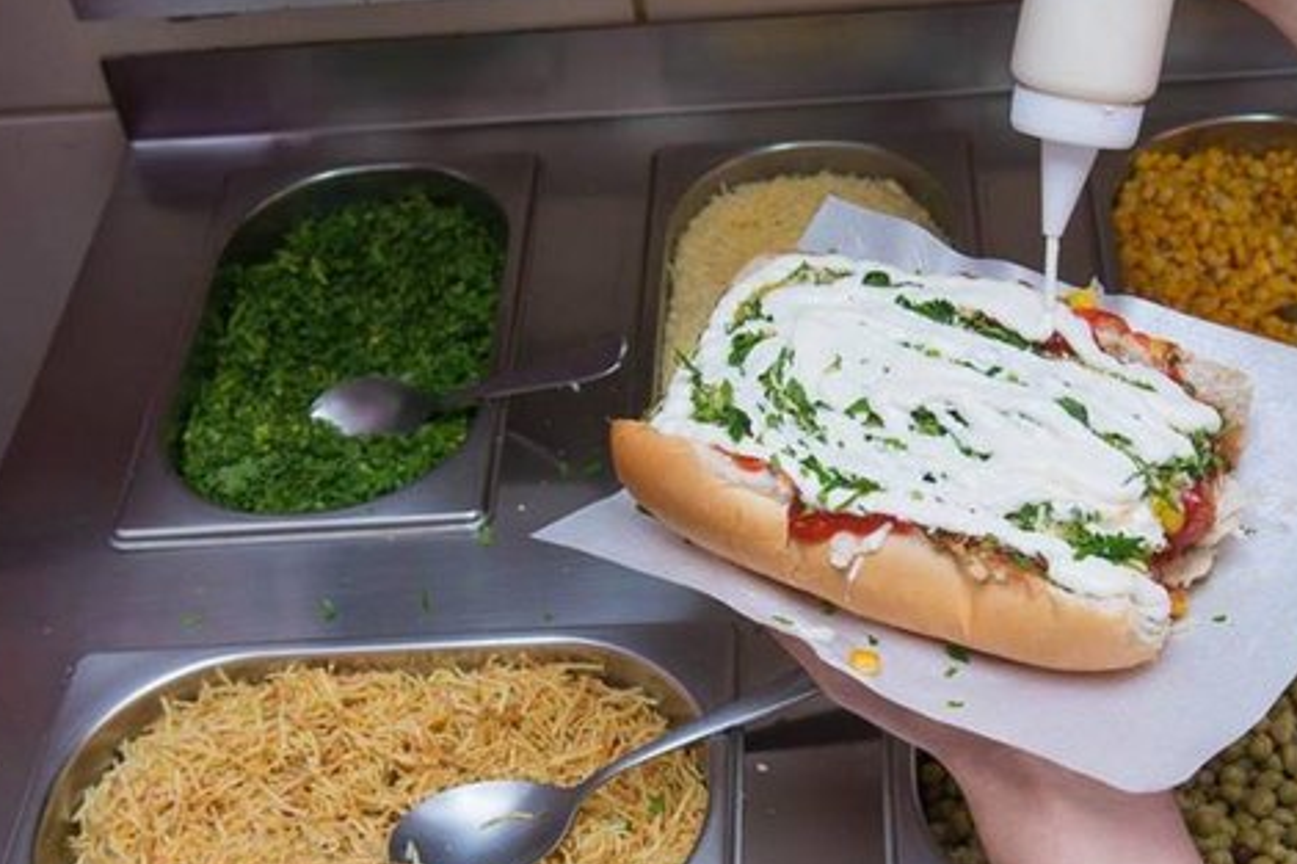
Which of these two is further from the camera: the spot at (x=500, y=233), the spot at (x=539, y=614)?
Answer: spot at (x=500, y=233)
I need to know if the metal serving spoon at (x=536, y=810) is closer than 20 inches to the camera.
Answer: no
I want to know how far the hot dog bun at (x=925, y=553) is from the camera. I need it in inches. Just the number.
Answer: 34.5
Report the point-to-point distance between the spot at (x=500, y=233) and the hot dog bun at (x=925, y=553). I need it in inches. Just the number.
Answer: 15.3
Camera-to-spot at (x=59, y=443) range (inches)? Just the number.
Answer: 42.3
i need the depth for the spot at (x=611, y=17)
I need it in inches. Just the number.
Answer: 47.0
